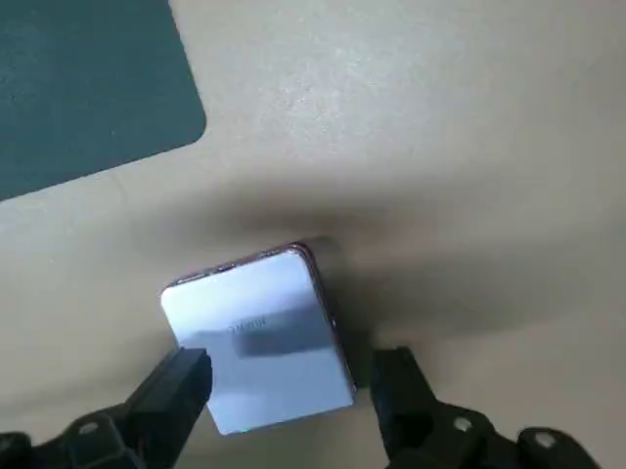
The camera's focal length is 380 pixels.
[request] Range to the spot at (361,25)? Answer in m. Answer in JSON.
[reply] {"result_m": 0.161}
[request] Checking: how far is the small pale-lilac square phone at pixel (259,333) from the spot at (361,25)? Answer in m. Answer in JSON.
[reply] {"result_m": 0.144}
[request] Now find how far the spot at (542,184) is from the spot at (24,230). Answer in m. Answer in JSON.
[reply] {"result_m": 0.251}
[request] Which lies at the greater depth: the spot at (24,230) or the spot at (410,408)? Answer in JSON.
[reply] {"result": "spot at (24,230)"}
